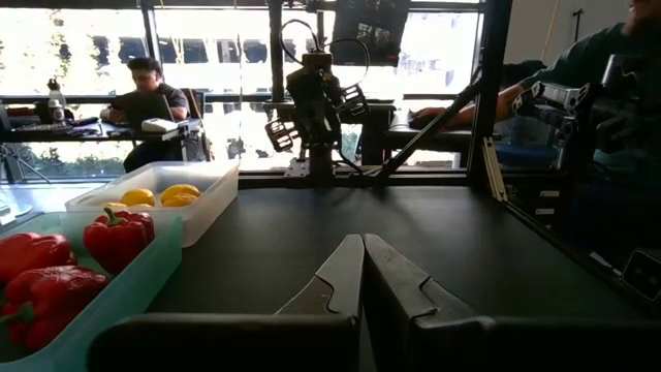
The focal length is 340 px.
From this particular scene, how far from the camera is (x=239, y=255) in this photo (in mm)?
466

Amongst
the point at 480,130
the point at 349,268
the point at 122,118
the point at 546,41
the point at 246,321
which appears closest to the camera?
the point at 246,321

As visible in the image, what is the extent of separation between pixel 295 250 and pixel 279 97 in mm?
818

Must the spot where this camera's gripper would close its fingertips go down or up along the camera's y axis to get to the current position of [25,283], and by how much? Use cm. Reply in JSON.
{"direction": "down", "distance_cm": 6.7}

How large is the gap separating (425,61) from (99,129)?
8.212 feet

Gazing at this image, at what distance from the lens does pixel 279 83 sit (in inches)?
45.72

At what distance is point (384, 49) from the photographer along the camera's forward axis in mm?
1348

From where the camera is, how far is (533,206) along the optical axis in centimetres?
79.3

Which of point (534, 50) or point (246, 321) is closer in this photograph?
point (246, 321)

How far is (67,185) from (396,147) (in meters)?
3.645

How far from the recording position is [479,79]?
2.308 ft

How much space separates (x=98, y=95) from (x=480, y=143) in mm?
3340

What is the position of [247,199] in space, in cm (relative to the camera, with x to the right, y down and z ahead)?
(-17.2, 2.0, 66.7)

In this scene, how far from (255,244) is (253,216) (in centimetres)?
10.9

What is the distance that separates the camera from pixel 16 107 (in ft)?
6.700

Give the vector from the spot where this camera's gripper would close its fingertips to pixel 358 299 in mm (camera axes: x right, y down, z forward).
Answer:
(-5, 2, -45)

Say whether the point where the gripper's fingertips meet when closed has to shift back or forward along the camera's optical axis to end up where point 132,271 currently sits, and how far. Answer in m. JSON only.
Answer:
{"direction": "forward", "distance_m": 0.218}

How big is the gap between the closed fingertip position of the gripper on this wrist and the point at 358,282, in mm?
39

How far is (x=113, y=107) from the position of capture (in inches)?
87.46

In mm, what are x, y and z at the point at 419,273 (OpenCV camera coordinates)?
(19, 19, 75)

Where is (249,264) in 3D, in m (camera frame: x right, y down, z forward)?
(-0.112, 0.098, 0.445)

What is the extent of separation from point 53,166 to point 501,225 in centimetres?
412.2

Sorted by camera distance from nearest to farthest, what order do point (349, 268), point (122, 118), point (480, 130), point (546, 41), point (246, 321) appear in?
1. point (246, 321)
2. point (349, 268)
3. point (480, 130)
4. point (122, 118)
5. point (546, 41)

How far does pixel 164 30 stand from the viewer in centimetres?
284.6

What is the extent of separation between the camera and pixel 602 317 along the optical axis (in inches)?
13.58

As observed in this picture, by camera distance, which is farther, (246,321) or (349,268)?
(349,268)

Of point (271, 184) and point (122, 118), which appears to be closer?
point (271, 184)
